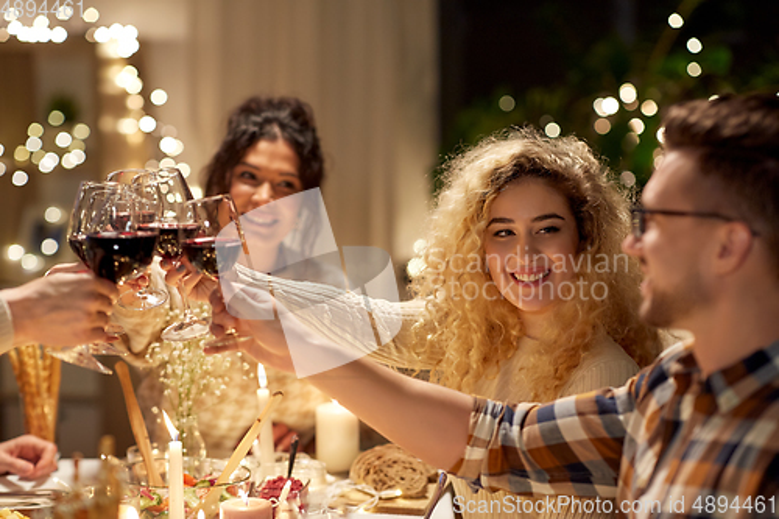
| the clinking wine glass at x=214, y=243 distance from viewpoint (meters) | 1.38 |
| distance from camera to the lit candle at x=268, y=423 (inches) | 64 |
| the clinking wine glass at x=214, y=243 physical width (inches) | 3 |
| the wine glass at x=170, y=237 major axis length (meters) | 0.22 |
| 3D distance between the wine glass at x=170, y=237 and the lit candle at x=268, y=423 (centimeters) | 39 |
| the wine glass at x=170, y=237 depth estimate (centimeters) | 137 |
